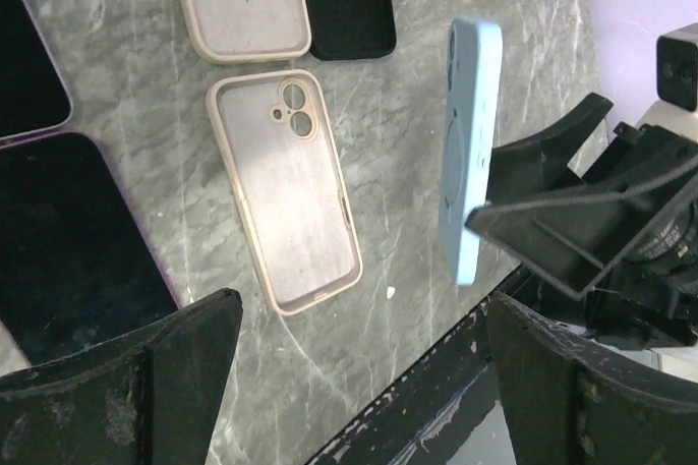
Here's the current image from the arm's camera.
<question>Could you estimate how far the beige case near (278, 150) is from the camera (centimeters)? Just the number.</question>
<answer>28.3</answer>
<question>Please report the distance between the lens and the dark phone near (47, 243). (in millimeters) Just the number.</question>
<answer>206</answer>
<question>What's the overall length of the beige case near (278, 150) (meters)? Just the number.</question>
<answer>0.153</answer>
